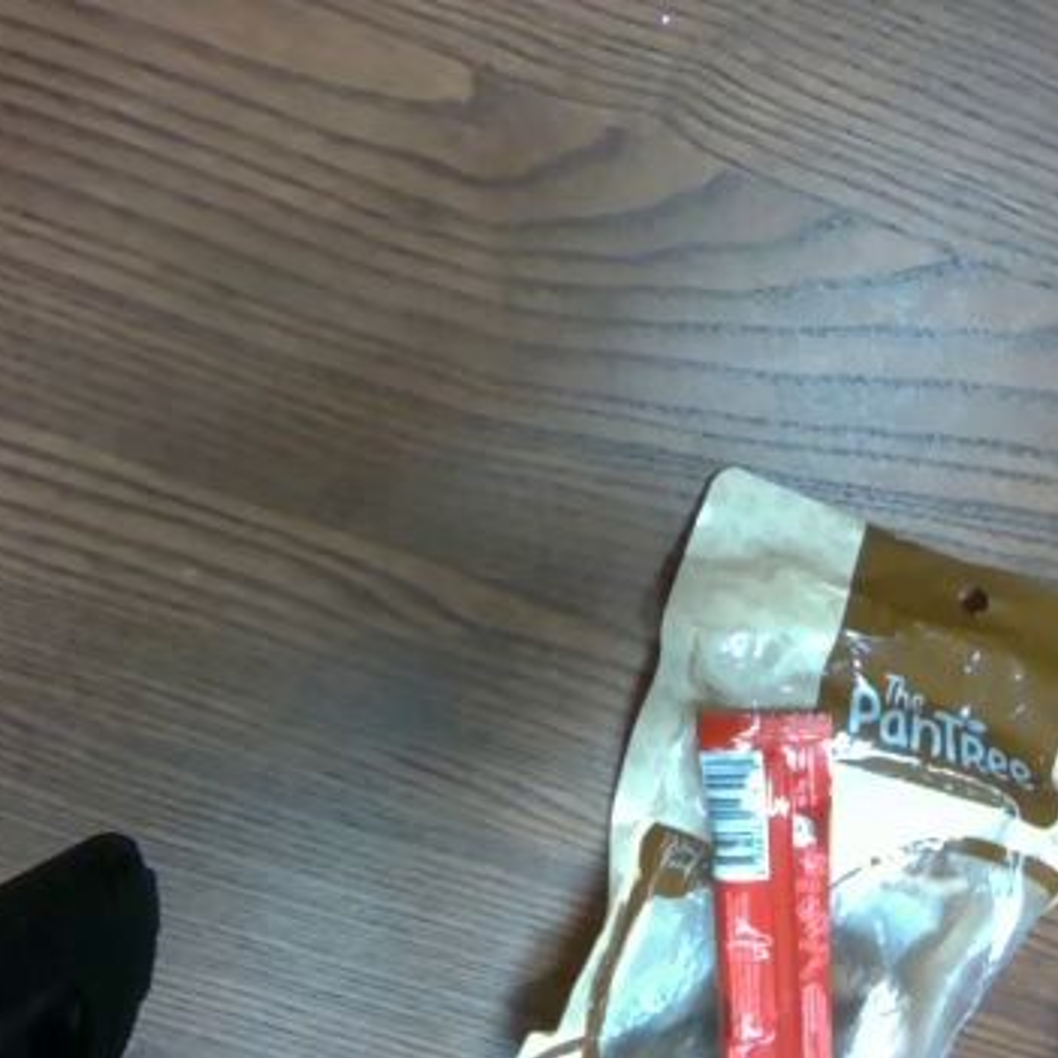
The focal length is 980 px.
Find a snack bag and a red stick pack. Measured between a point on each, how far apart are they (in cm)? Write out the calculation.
Snack bag: at (1005, 703), depth: about 25.7 cm
Red stick pack: at (764, 749), depth: about 24.4 cm
Gap in the image plane: about 6.5 cm
Depth gap = 25.7 - 24.4 = 1.3 cm
Straight-line distance = sqrt(gap in the image plane^2 + depth gap^2) = sqrt(6.5^2 + 1.3^2) = 6.6 cm
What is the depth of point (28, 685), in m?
0.26
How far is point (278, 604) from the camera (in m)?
0.26
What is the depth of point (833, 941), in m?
0.26
